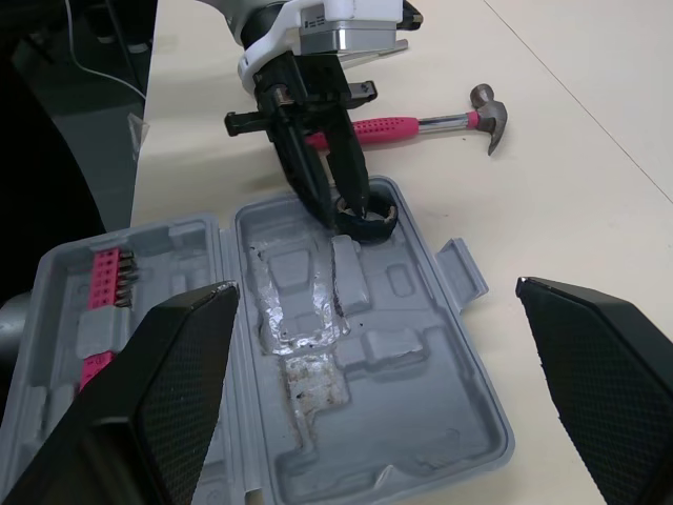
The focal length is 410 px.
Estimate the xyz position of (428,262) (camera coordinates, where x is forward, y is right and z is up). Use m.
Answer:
(0.267, 0.057, -0.005)

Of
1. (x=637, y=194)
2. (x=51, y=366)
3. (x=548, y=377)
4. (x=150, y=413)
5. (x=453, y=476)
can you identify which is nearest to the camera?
(x=150, y=413)

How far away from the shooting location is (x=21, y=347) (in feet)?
0.787

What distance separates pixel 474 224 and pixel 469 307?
0.072 meters

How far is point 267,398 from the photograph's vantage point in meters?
0.222

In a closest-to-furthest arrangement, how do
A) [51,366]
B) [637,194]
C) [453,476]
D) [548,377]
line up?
[548,377], [453,476], [51,366], [637,194]

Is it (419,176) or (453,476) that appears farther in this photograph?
(419,176)

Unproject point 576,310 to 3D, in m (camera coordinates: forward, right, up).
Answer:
(0.077, 0.044, -0.011)

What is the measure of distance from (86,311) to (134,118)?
229mm

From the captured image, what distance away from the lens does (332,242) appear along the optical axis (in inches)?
11.11

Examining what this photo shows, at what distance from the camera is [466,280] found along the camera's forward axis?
0.256 m

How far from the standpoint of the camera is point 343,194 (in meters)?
0.289

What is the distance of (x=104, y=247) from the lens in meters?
0.287

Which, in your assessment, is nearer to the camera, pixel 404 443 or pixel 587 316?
pixel 587 316

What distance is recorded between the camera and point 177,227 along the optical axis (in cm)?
29.2

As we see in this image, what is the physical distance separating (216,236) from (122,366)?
23.3cm

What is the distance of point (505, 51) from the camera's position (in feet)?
1.469

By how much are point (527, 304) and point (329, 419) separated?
14.8 cm

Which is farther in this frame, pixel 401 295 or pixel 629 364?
pixel 401 295

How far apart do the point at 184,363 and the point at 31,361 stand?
22.7 cm

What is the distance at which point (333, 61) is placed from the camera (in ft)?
0.876

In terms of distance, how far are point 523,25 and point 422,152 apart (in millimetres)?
252

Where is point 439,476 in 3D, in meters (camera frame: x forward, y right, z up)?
(0.194, 0.047, -0.103)
